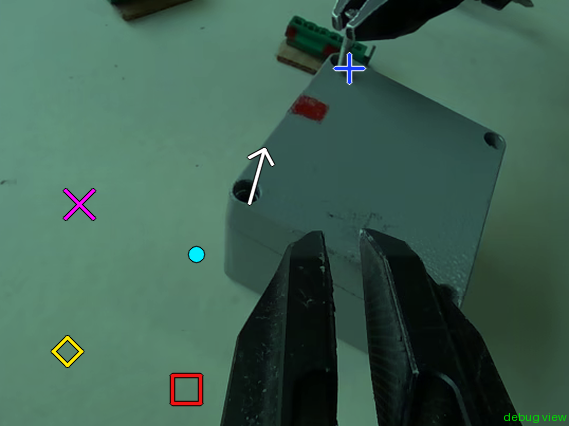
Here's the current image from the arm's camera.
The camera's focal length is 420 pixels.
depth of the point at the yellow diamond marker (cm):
14.1
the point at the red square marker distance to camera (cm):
14.1
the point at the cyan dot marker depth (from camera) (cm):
16.6
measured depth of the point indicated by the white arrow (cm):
13.0
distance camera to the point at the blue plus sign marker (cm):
15.2
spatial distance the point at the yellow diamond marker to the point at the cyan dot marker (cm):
5.4
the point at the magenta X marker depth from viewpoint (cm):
16.8
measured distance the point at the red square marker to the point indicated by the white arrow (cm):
8.4
